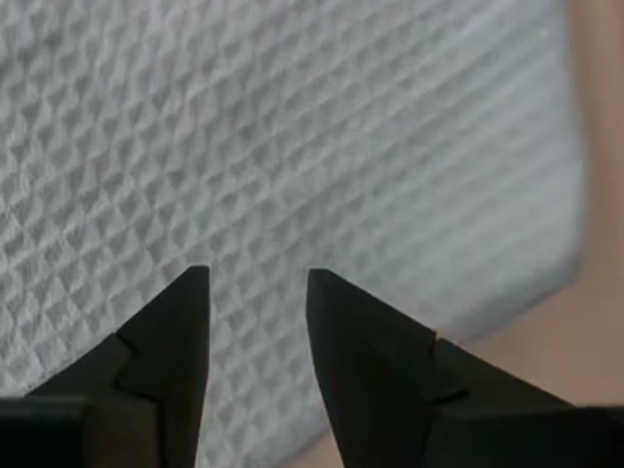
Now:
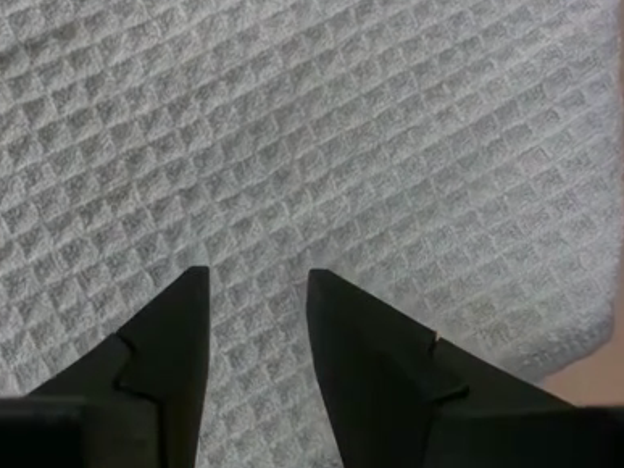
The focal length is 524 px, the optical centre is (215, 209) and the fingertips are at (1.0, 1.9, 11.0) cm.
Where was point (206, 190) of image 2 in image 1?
[192, 171]
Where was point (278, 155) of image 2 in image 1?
[255, 134]
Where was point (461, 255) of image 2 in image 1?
[435, 211]
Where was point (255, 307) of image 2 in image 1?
[248, 272]
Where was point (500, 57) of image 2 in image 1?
[455, 24]
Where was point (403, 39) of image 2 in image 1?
[363, 17]
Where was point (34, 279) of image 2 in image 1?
[45, 265]
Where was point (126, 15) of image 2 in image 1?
[106, 19]
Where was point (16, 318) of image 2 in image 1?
[32, 302]
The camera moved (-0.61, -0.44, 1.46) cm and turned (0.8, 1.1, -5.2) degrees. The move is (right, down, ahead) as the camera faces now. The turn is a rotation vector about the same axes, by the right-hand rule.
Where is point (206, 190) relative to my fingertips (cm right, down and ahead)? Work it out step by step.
Match in image 1: (192, 171)
Lens distortion: small
With the camera's turn undone = (192, 171) rotated by (-0.8, -1.1, 5.2) degrees = (185, 176)
Parallax in x = 185 - 206 = -21 px
Pixels from centre = 185 - 215 = -30 px
Depth = (focal length × move right - pixels from centre × move ahead) / parallax = (524 × (-0.61) - (-30) × 1.46) / (-21) = (-319.64 - (-43.8)) / (-21) = -275.84 / (-21) = 13.1 cm
Right of the camera = (x - centre x) × depth / focal length = (206 - 215) × 13.1 / 524 = -0.2 cm
Down from the camera = (y - centre y) × depth / focal length = (190 - 209) × 13.1 / 524 = -0.5 cm
Offset = (right, down, depth) - fingertips = (-0.2, -0.5, 13.1) - (1.0, 1.9, 11.0) = (-1.2, -2.4, 2.1) cm
If I closed now, would that point be between the fingertips? no
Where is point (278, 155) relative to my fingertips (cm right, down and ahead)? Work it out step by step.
Match in image 1: (255, 134)
Lens distortion: small
With the camera's turn undone = (255, 134) rotated by (-0.8, -1.1, 5.2) degrees = (251, 145)
Parallax in x = 251 - 278 = -27 px
Pixels from centre = 251 - 215 = 36 px
Depth = (focal length × move right - pixels from centre × move ahead) / parallax = (524 × (-0.61) - 36 × 1.46) / (-27) = (-319.64 - 52.56) / (-27) = -372.2 / (-27) = 13.8 cm
Right of the camera = (x - centre x) × depth / focal length = (278 - 215) × 13.8 / 524 = 1.7 cm
Down from the camera = (y - centre y) × depth / focal length = (155 - 209) × 13.8 / 524 = -1.4 cm
Offset = (right, down, depth) - fingertips = (1.7, -1.4, 13.8) - (1.0, 1.9, 11.0) = (0.7, -3.3, 2.8) cm
If I closed now, would that point be between the fingertips? no
